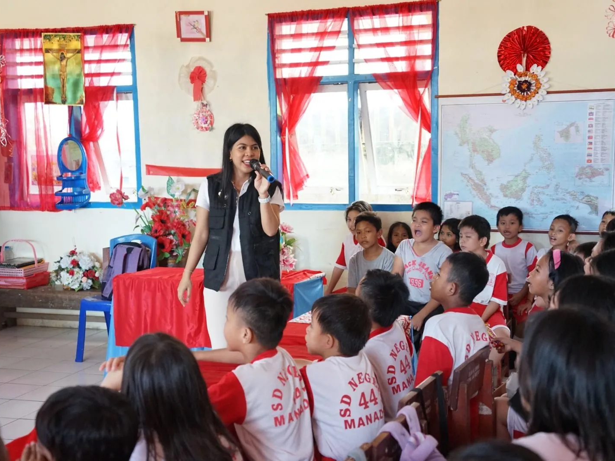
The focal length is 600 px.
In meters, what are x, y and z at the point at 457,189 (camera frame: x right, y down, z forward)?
(1.15, -0.32, 4.59)

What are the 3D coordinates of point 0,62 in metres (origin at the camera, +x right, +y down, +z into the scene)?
(-2.61, -1.43, 5.11)

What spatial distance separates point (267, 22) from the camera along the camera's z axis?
16.0 feet

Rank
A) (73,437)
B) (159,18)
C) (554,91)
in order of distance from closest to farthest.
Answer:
(73,437), (554,91), (159,18)

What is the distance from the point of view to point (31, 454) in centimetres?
113

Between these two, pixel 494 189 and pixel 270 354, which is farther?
pixel 494 189

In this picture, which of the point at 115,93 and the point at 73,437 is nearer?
the point at 73,437

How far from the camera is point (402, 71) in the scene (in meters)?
4.61

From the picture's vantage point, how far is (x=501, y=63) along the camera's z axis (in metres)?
4.39

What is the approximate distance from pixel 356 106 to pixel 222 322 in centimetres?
260

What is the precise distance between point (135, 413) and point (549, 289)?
1833mm

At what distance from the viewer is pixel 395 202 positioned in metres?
4.85

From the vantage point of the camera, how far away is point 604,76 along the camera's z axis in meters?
4.21

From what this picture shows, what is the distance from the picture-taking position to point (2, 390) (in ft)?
12.9

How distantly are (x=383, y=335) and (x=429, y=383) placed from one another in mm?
451

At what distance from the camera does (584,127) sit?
4277 millimetres

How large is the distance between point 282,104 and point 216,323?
258 centimetres

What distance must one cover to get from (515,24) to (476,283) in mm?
2812

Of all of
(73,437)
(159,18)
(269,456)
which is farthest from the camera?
(159,18)

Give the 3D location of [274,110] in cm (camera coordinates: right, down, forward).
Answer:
(-27, -99, 493)

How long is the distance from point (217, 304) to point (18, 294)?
3243 millimetres

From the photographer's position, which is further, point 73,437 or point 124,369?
point 124,369

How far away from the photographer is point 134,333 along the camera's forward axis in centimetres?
405
